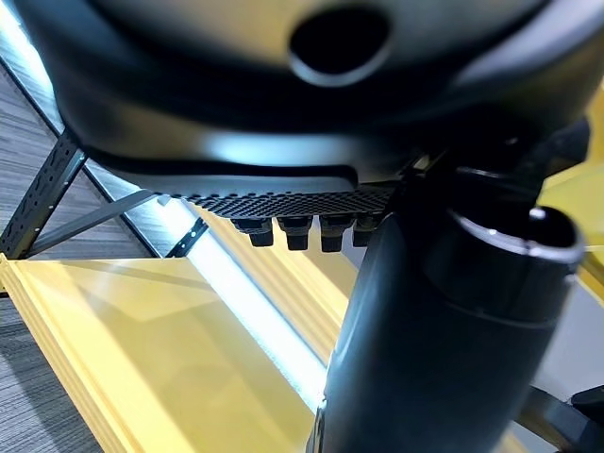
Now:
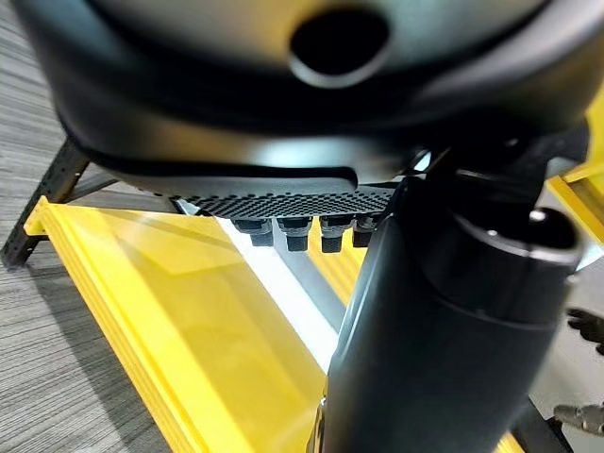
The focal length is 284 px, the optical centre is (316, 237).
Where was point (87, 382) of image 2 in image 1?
[52, 445]
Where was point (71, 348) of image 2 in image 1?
[34, 409]
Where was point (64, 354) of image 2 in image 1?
[27, 416]
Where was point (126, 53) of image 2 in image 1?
on the gripper
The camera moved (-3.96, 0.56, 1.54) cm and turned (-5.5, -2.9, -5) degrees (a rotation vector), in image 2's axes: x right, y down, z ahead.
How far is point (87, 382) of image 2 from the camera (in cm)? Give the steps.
In image 1: (52, 445)
Lens distortion: too large to triangulate
Estimated depth ≈ 50.3 cm
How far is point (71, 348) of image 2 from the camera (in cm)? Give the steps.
In image 1: (34, 409)
Lens distortion: too large to triangulate
Estimated depth ≈ 51.6 cm
